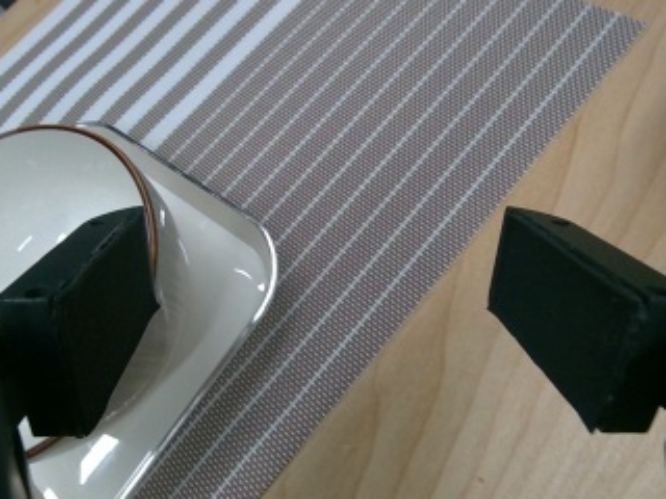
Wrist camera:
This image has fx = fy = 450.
### Compute the depth of the spot at pixel (x=608, y=53) in camera coordinates.
21.4 cm.

### Range to the spot at pixel (x=639, y=217)?
18.6 cm.

### Report the point-to-point distance between the spot at pixel (x=454, y=418) and the spot at pixel (x=639, y=217).
10.7 cm.

### Work out how much farther the spot at pixel (x=373, y=331) lies from the camera than the spot at pixel (x=21, y=346) does.
11.9 cm.

### Estimate how far from the lens the spot at pixel (x=454, y=418) is.
16.9 cm.

### From this vantage point, how far off is the spot at pixel (x=265, y=242)?
18.5 cm.

### how about the spot at pixel (x=390, y=269), is it farther than 9.7 cm from the camera
Yes or no?
Yes.

